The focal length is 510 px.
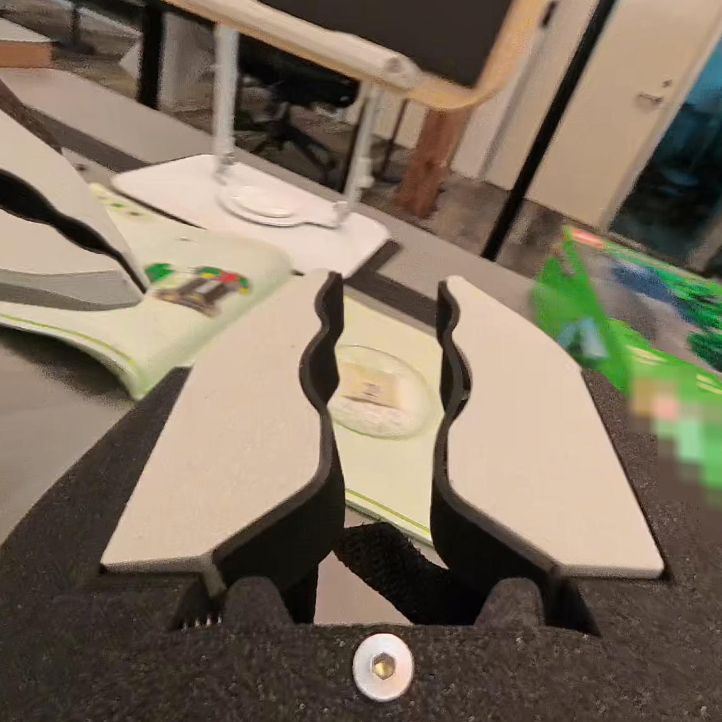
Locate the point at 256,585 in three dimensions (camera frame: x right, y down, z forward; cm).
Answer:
(-1.2, 2.6, 6.2)

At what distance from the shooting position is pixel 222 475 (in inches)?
2.99

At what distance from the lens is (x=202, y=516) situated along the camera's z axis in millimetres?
71

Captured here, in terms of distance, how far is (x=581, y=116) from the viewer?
126.66 inches

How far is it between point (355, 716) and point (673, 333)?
1.180ft

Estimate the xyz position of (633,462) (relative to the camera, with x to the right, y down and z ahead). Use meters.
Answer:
(0.041, 0.015, 0.075)

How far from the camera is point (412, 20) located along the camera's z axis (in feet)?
1.136

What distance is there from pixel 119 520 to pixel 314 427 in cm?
2.9

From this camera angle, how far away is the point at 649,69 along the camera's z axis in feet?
9.676

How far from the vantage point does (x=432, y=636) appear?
54 millimetres

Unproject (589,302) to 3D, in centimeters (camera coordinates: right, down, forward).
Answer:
(16.9, -4.4, 35.9)

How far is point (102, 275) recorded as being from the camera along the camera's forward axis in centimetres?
18.4

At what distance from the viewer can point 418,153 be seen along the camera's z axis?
7.935ft

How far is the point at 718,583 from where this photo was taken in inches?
2.40
